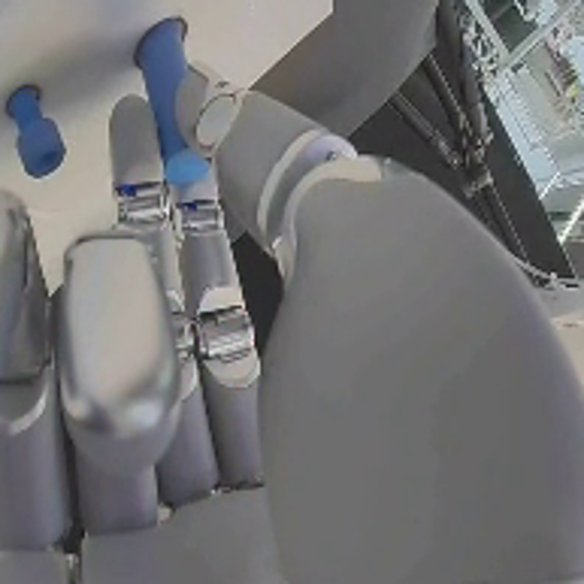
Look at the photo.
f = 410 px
Measured point to point, the surface at (352,71) and the surface at (22,110) are 32.3 cm apart.
The picture puts the surface at (549,83) at a depth of 266.8 cm.
The surface at (22,31) lies at roughly 8.5 cm from the camera.
Checking the surface at (22,110) against the surface at (367,52), the one with less depth is the surface at (22,110).
Seen from the camera, the surface at (534,74) lies at a depth of 268.1 cm.
The distance from the camera to the surface at (68,177) comes out to 15.8 cm.
In this image, the depth of the surface at (352,71) is roughly 36.2 cm.
